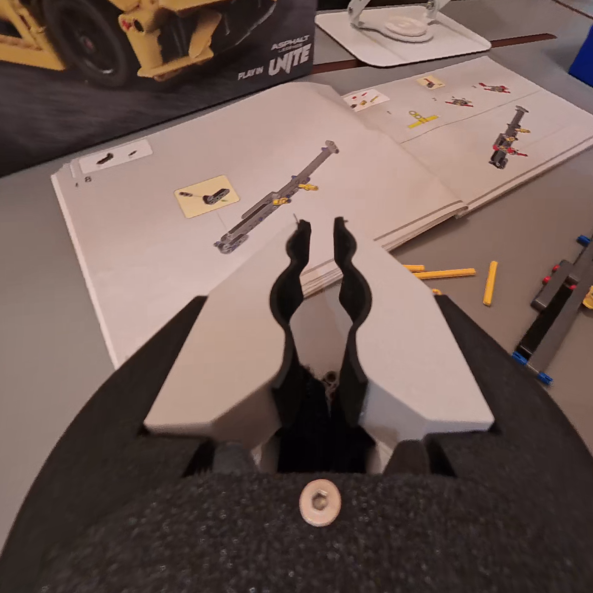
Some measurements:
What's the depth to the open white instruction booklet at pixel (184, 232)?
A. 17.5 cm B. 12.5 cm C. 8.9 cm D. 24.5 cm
D
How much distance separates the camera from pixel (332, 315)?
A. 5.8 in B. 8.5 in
B
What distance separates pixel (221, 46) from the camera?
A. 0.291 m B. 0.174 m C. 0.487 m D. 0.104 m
A
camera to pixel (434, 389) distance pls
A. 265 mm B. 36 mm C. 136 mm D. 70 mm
D
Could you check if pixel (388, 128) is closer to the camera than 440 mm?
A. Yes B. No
A
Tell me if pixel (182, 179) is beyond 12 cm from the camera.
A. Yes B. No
A
